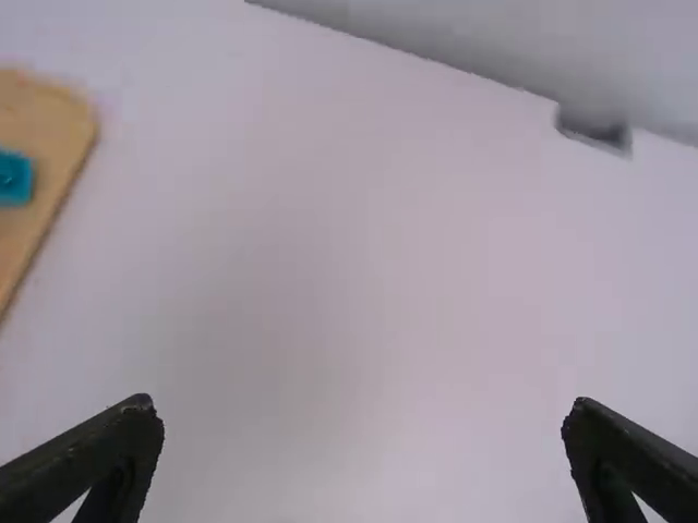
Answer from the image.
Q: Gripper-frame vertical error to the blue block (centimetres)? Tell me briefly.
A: Go 0.3cm up.
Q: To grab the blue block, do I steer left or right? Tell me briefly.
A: My answer: left.
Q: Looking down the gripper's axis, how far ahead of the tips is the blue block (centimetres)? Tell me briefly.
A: 20.1cm forward.
